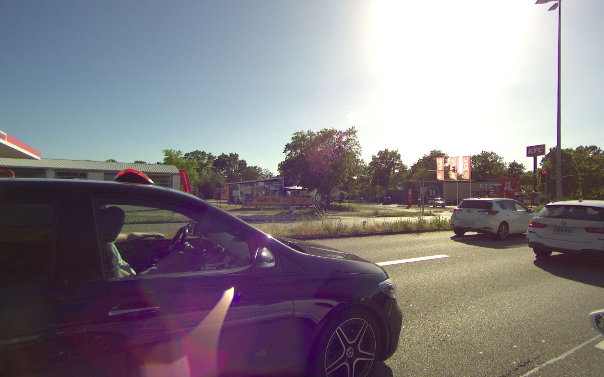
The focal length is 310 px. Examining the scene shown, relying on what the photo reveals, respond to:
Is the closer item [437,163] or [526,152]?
[437,163]

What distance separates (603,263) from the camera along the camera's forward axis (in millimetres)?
7056

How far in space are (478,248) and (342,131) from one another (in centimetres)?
2403

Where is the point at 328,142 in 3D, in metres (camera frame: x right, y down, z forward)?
(2.57, -4.95, 32.89)

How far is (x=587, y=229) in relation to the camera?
21.4 ft

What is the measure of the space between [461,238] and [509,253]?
2.48 m

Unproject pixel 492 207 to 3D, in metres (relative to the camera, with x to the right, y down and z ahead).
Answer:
(6.55, 0.57, 10.78)

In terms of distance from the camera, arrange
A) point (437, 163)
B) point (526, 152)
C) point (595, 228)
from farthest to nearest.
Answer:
point (526, 152) > point (437, 163) > point (595, 228)

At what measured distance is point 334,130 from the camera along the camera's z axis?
31.8 metres

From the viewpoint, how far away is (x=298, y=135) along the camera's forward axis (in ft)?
105

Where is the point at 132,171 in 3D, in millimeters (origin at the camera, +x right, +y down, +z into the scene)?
(-27904, -3054, 50307)

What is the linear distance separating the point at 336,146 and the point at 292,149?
6.29 m

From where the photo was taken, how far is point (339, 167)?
1205 inches

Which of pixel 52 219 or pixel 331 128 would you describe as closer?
pixel 52 219

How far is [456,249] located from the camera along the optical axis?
8.17 meters

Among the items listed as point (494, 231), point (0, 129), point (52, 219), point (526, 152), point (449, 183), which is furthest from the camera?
point (526, 152)

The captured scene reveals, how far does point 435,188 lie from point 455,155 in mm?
20965

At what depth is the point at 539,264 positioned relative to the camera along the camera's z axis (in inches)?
265

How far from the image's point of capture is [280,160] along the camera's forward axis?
3251cm

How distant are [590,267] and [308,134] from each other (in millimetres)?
26808

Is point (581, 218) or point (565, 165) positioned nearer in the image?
point (581, 218)

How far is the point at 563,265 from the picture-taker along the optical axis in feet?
21.9

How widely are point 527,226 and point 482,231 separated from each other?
18.0 feet
